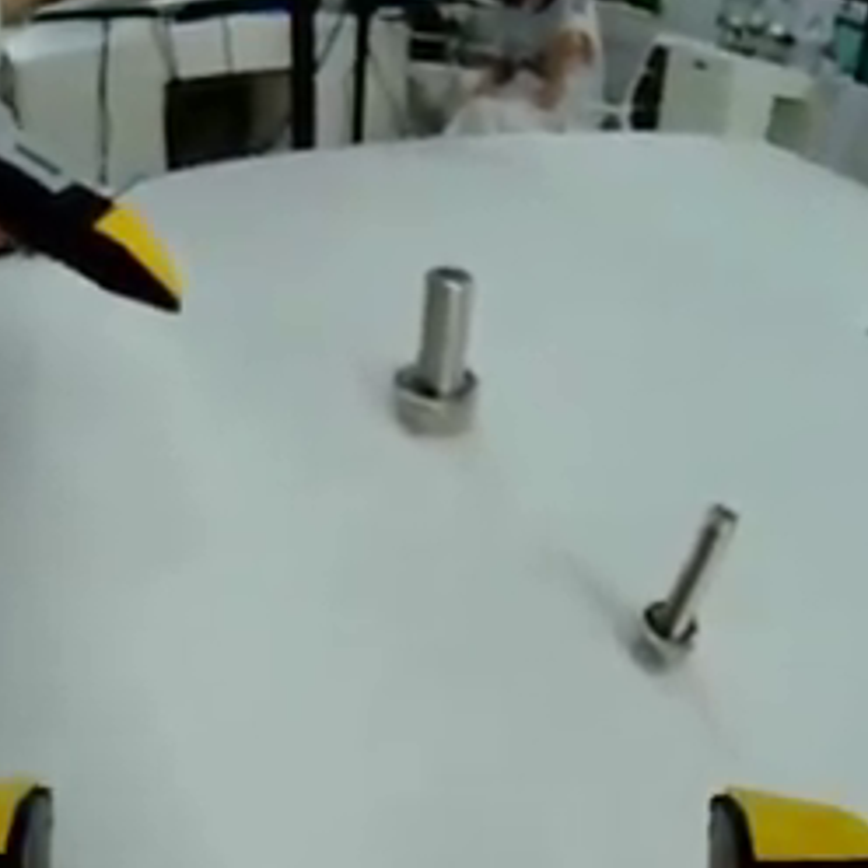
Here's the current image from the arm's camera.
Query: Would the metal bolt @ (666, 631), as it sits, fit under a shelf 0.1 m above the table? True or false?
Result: true
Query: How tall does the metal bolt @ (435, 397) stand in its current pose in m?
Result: 0.066 m
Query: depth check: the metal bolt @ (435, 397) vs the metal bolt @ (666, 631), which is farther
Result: the metal bolt @ (435, 397)
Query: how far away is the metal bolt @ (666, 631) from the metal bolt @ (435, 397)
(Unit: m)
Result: 0.137 m
